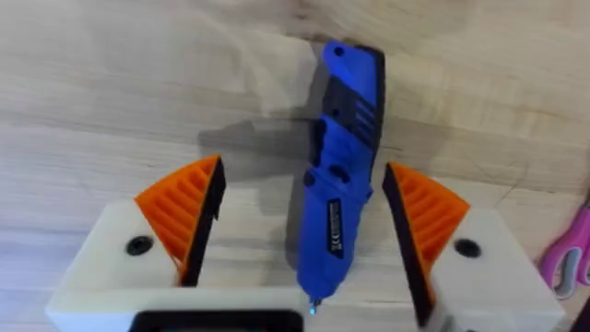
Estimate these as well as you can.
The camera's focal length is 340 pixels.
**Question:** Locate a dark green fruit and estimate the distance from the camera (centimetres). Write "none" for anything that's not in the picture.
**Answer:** none

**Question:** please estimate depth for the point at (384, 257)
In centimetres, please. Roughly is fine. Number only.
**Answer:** 31

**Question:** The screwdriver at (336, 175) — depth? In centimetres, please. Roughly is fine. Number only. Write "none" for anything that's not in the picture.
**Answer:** 24

